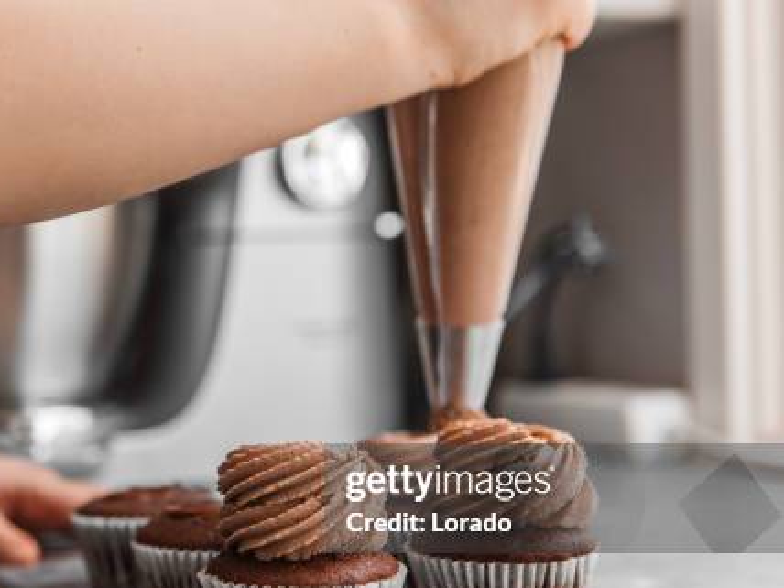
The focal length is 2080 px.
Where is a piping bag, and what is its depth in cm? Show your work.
Pixel: (471, 213)
Endpoints: (435, 425), (493, 70)
Size in the image = sqrt((493 - 435)^2 + (425 - 70)^2) = 360 px
True size: about 13.4 cm
Distance from the camera = focal length * true size / size in the image = 2080 * 13.4 / 360 = 77.4 cm
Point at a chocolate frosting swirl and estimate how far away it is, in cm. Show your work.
Pixel: (528, 510)
Endpoints: (435, 455), (592, 517)
Size in the image = sqrt((592 - 435)^2 + (517 - 455)^2) = 169 px
True size: about 6.0 cm
Distance from the camera = focal length * true size / size in the image = 2080 * 6.0 / 169 = 73.8 cm
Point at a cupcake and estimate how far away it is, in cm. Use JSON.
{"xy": [301, 568], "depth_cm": 71.4}
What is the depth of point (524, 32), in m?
0.707
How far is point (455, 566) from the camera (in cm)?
74.1
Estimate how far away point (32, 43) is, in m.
0.622
